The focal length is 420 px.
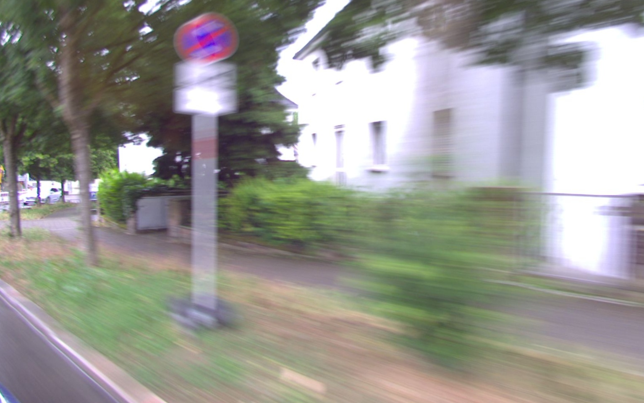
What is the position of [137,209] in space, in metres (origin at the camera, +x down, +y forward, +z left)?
(0.27, 13.96, 6.08)

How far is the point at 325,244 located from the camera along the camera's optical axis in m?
8.16

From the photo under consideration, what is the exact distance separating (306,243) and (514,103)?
15.3 feet

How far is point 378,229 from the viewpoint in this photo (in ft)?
24.2

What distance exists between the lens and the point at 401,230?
23.6 feet

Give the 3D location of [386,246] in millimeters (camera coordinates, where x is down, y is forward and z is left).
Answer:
(776, 7420, -1139)

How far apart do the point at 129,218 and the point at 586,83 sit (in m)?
13.5

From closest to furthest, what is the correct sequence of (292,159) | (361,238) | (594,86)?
(594,86)
(361,238)
(292,159)

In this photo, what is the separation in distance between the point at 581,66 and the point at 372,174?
833 centimetres

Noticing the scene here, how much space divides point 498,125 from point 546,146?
112cm

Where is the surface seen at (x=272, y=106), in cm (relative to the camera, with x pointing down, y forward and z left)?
(-264, 1197, 142)

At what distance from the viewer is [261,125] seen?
1046cm

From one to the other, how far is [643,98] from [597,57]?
3.17 m

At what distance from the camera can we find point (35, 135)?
1188 cm

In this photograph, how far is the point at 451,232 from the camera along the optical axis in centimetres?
648

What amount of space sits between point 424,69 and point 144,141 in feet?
39.9

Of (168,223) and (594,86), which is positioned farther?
(168,223)

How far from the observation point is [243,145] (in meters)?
10.6

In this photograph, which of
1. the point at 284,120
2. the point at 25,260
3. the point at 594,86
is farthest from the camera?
the point at 284,120

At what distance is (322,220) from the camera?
827 centimetres

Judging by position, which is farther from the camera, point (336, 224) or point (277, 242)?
point (277, 242)

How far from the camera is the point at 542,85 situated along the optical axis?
6309mm

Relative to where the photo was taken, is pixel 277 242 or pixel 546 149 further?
pixel 277 242
